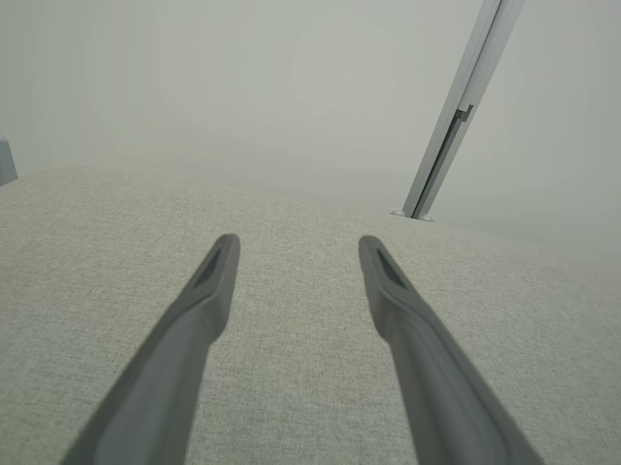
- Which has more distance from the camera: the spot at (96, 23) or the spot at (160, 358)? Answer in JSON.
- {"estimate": "spot at (96, 23)"}
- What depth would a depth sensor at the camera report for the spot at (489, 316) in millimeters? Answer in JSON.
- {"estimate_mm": 287}
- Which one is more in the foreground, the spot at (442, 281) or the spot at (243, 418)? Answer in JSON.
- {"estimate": "spot at (243, 418)"}
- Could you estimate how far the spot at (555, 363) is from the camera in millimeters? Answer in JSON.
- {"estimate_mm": 254}
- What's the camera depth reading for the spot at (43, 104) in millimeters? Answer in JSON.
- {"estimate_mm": 672}
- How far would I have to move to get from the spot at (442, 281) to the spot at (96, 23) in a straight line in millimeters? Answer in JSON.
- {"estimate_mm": 762}
